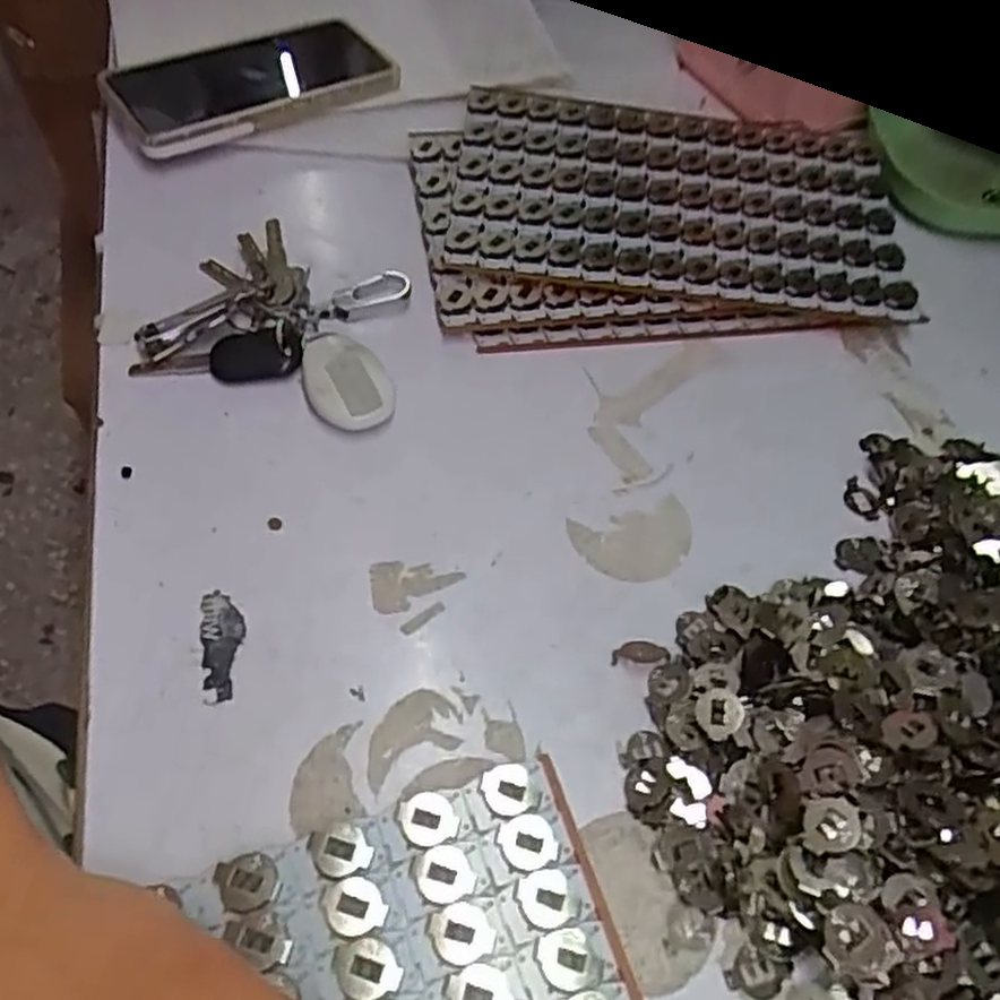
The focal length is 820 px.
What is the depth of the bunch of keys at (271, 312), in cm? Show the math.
Edges: (133, 333), (395, 402)
Physical size ≈ 13.3 cm
Size in the image = √((395 - 133)² + (402 - 333)²) = 271 px
Distance = focal length × physical size / size in the image = 820 × 13.3 / 271 = 40.2 cm
